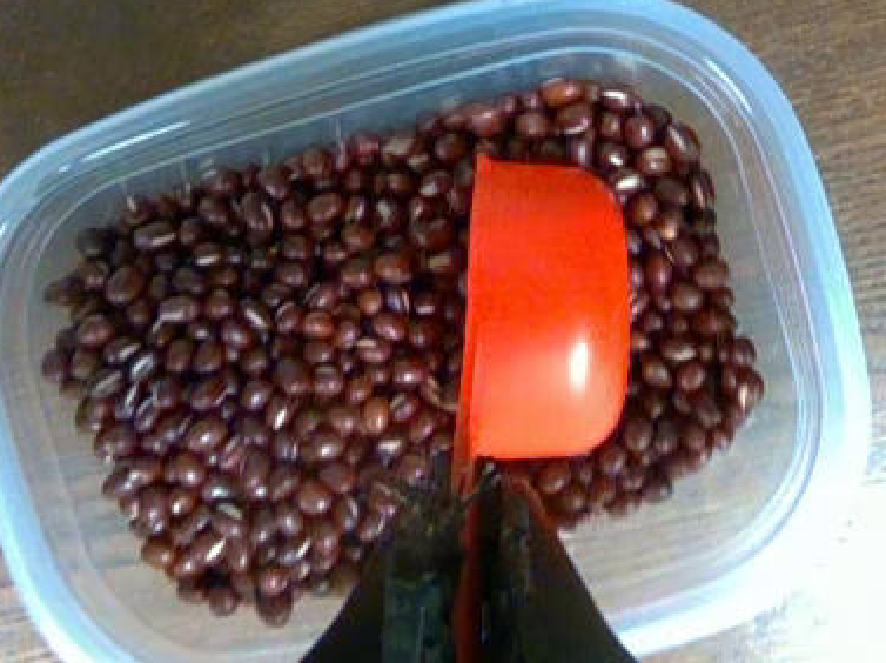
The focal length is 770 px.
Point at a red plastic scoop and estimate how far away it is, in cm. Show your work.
Location: (546, 313)
Opposite edges: (538, 457), (557, 169)
Apparent span = sqrt((557 - 538)^2 + (457 - 169)^2) = 289 px
Real span: about 5.3 cm
Depth = focal length * real span / apparent span = 770 * 5.3 / 289 = 14.1 cm
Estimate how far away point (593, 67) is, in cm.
14.6
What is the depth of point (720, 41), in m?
0.13
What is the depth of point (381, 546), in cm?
15.6
